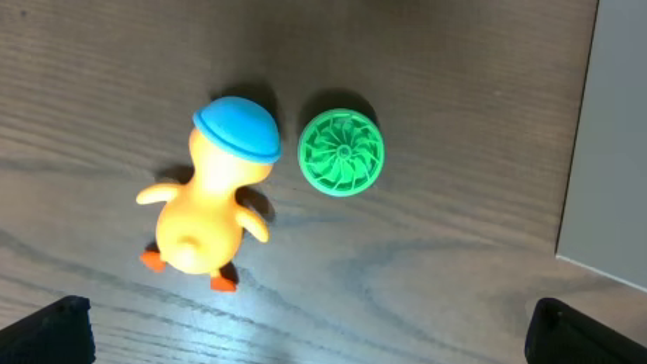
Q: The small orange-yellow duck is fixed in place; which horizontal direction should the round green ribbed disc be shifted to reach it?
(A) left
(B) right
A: (A) left
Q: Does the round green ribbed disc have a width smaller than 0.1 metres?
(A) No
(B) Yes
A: (B) Yes
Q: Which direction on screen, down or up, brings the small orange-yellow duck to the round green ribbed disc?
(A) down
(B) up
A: (B) up
